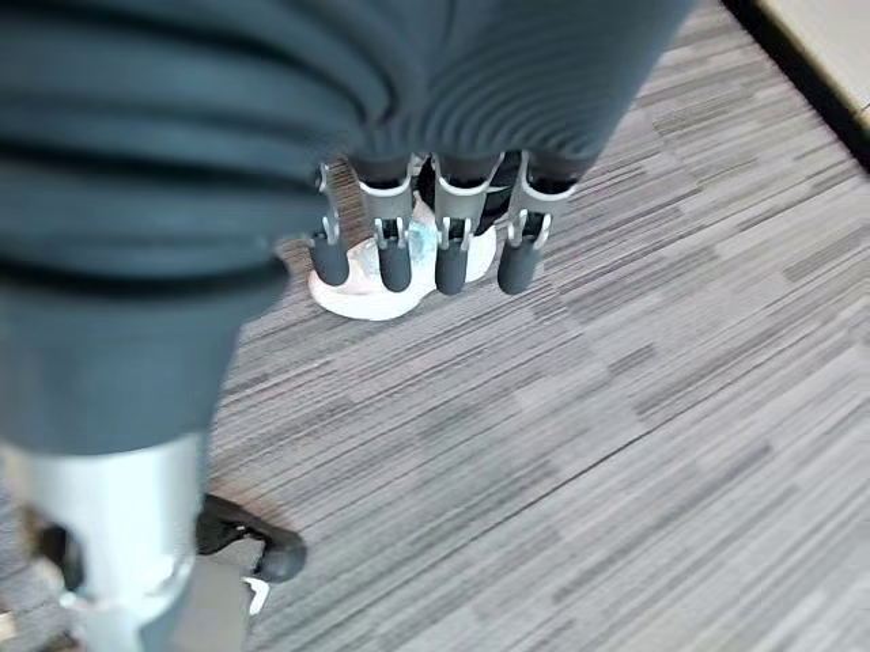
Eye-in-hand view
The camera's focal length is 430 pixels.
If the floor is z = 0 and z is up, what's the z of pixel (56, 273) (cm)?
roughly 52 centimeters
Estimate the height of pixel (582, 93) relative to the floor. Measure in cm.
roughly 52 centimeters
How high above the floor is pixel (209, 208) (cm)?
roughly 52 centimeters
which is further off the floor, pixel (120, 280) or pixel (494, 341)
pixel (120, 280)
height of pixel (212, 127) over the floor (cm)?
roughly 53 centimeters
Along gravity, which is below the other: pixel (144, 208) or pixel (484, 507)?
pixel (484, 507)
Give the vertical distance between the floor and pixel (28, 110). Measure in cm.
roughly 53 centimeters
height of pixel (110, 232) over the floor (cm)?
roughly 52 centimeters
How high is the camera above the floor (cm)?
roughly 57 centimeters
